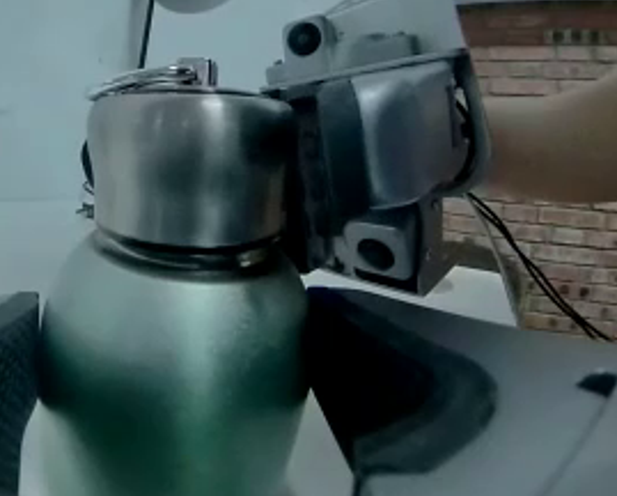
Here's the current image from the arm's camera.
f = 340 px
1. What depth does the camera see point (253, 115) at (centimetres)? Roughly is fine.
7
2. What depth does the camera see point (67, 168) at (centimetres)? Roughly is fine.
45
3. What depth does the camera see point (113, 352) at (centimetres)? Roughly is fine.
8
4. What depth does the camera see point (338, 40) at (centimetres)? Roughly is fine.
17
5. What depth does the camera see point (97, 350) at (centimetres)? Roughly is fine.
8
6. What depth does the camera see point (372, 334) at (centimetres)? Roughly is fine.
9
